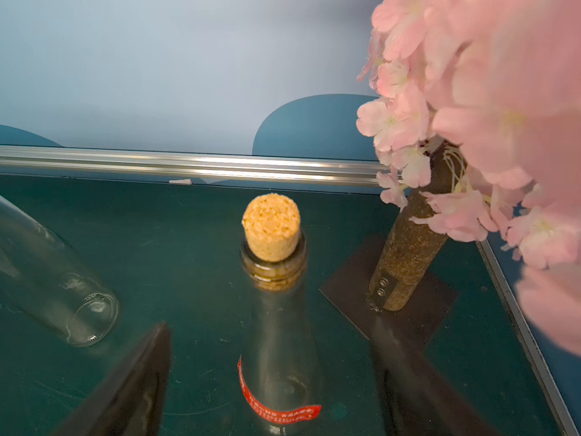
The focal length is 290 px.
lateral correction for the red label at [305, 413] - right
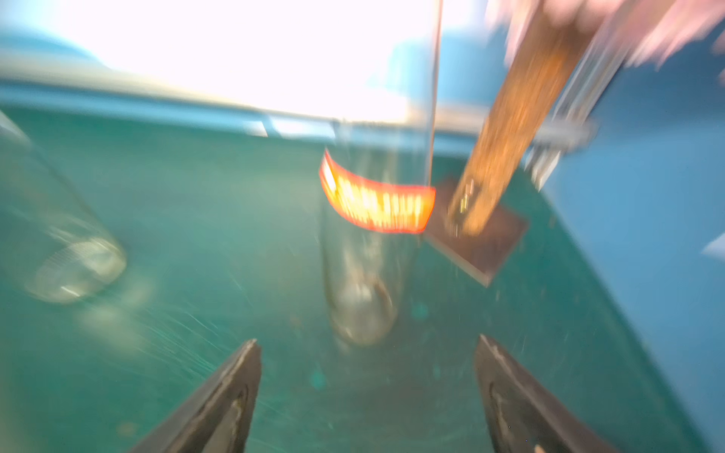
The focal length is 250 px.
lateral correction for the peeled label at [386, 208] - right
